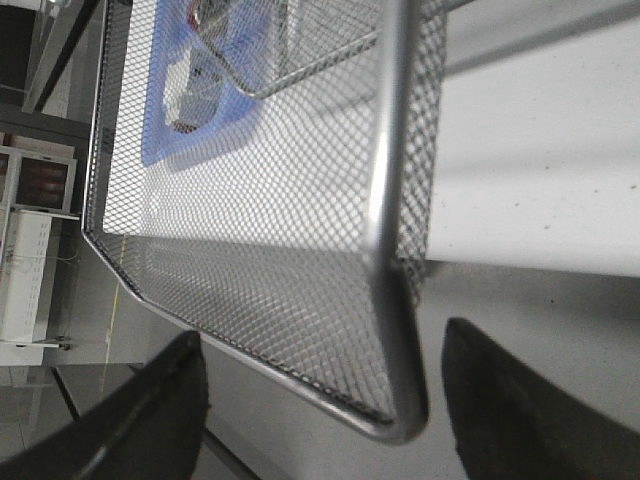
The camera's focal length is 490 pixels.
Range to the point at x=110, y=440? Give it in cm. No need to be exact. Digits only. Answer: 7
Depth check: which is nearer the camera, the point at x=582, y=461 or the point at x=162, y=457? Answer: point at x=582, y=461
How far is the point at x=124, y=63 from where the picture was taken? Give it in cm. No need to be exact. Digits only. Answer: 31
In terms of depth, which comes first from the camera: the point at x=599, y=92 or the point at x=423, y=403? Answer: point at x=423, y=403
So how far away from us is the point at x=625, y=40 in this picture? Give it in cm. No need to be exact. Digits only. Answer: 17
